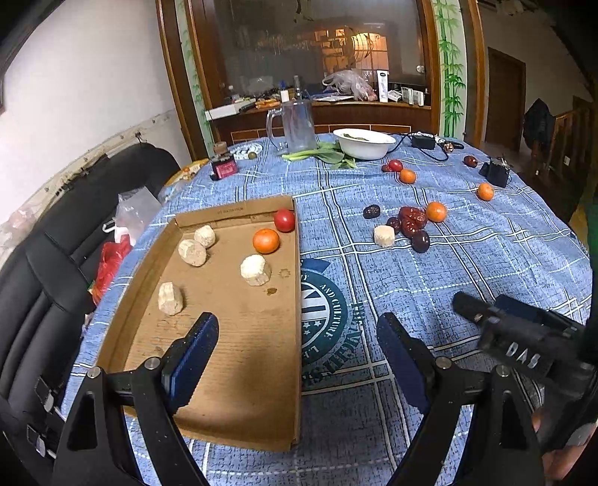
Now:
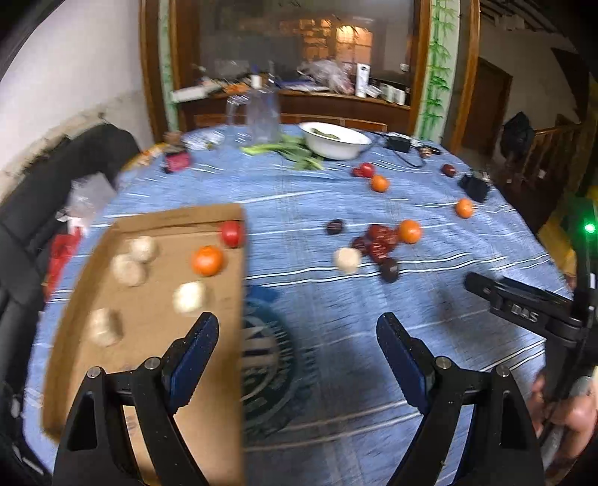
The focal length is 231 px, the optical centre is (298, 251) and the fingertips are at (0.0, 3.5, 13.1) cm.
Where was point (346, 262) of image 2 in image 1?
[384, 237]
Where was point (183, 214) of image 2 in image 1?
[238, 207]
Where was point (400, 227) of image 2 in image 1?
[428, 208]
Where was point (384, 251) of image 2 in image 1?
[415, 227]
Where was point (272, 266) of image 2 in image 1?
[321, 244]
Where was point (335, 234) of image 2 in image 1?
[373, 218]
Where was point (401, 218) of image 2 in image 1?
[428, 201]
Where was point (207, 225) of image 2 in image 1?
[261, 216]
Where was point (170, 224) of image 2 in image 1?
[226, 217]
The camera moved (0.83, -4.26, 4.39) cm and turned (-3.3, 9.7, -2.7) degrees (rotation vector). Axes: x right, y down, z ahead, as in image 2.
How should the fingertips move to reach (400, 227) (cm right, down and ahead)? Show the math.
Same point in image 1: (428, 208)
Lens distortion: too large to triangulate
Depth ~ 28.4 cm
Right of the camera ~ 13.6 cm
Down from the camera ~ -3.3 cm
From the fingertips = (right, down, depth) - fingertips = (13.6, -3.3, 28.4) - (0.0, 3.5, 13.1) = (13.6, -6.8, 15.3) cm
If I closed now, would that point be between the fingertips? no
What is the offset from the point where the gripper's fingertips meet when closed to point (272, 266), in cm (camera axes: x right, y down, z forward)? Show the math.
Same point in image 1: (321, 244)
Lens distortion: small
Corrected for the turn = (321, 244) rotated by (3.3, -9.7, 2.7) degrees = (282, 231)
Disparity in y = 231 - 266 = -35 px
Pixels from centre = 231 - 251 = -20 px
Depth = (focal length * move down - pixels from centre * move ahead) / disparity = (231 * (-4.26) - (-20) * 4.39) / (-35) = (-984.06 - (-87.8)) / (-35) = -896.26 / (-35) = 25.6 cm
Right of the camera = (x - centre x) * depth / focal length = (272 - 298) * 25.6 / 231 = -2.9 cm
Down from the camera = (y - centre y) * depth / focal length = (266 - 251) * 25.6 / 231 = 1.7 cm
From the fingertips = (right, down, depth) - fingertips = (-2.9, 1.7, 25.6) - (0.0, 3.5, 13.1) = (-2.9, -1.8, 12.5) cm
If I closed now, would that point be between the fingertips? no
